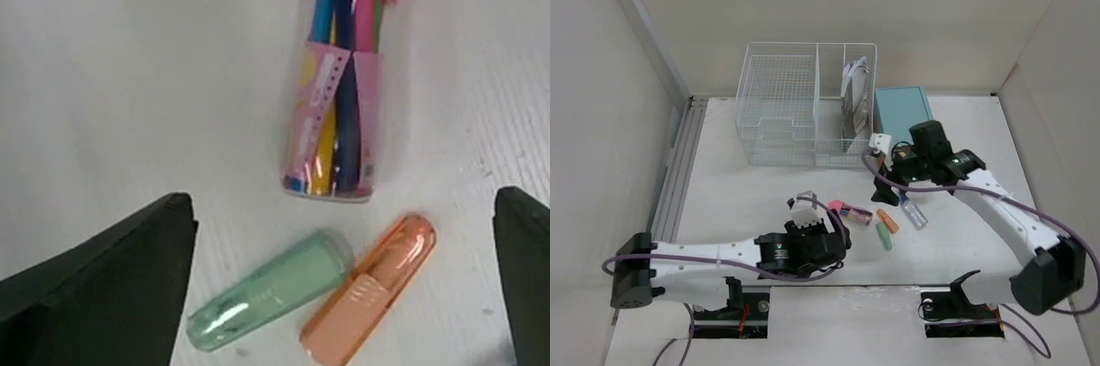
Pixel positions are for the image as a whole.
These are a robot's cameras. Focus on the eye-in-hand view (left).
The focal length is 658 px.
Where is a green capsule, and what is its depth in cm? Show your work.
Position in the image: (269, 292)
Edges: (195, 347), (349, 245)
Apparent span = √((349 - 195)² + (347 - 245)²) = 185 px
Actual span ≈ 8.9 cm
Depth = focal length · actual span / apparent span = 658 · 8.9 / 185 = 31.7 cm
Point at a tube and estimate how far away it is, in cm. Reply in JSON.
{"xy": [337, 58], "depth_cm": 28.8}
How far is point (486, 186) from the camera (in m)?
0.324
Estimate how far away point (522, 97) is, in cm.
32.4
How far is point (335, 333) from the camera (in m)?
0.312
